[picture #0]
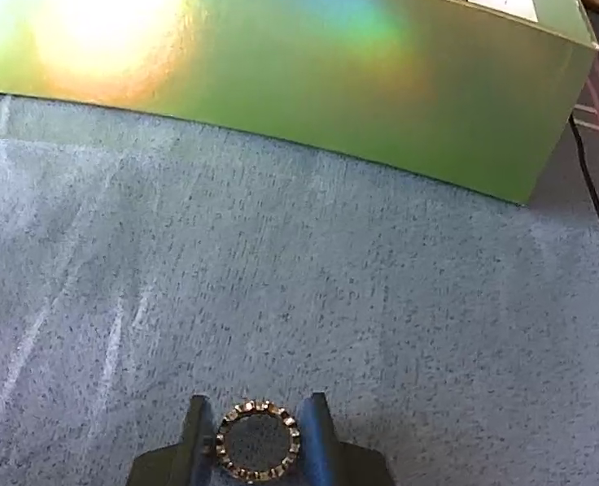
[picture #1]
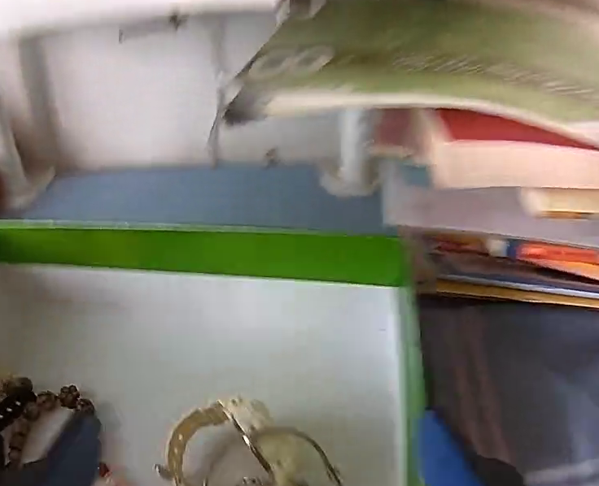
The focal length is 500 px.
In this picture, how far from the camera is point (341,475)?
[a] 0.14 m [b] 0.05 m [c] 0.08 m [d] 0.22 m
d
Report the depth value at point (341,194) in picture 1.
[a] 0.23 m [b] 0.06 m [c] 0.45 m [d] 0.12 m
c
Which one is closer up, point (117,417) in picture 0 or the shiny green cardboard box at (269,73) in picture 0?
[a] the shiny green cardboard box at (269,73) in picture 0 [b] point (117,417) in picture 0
b
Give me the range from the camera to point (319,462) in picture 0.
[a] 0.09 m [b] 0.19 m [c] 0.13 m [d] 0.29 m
a
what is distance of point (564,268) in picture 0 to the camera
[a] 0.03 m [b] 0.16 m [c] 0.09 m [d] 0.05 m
b
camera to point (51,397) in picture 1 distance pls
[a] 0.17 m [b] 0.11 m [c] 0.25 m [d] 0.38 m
c
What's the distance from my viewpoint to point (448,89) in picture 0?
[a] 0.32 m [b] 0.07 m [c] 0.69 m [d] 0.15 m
d
